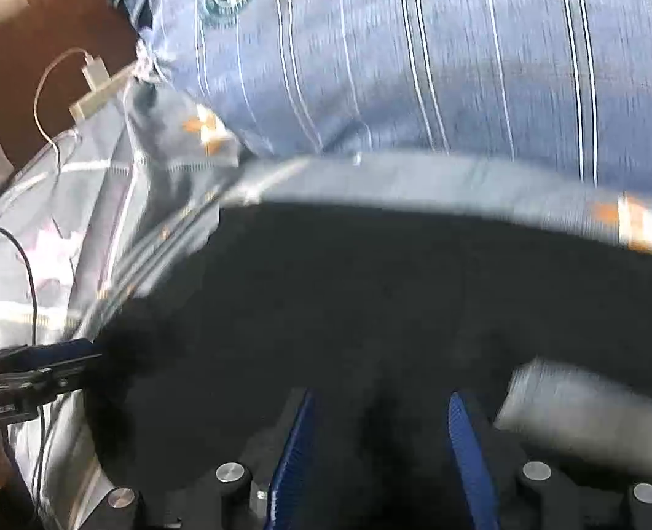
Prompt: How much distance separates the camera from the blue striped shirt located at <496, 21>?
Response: 27.2 centimetres

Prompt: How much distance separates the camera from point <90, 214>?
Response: 39.7 centimetres

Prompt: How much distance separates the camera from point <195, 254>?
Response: 36.3 centimetres

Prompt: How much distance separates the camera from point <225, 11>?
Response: 42.0 centimetres

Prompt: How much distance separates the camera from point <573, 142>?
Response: 29.3 centimetres

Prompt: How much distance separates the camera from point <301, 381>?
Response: 21.6 centimetres

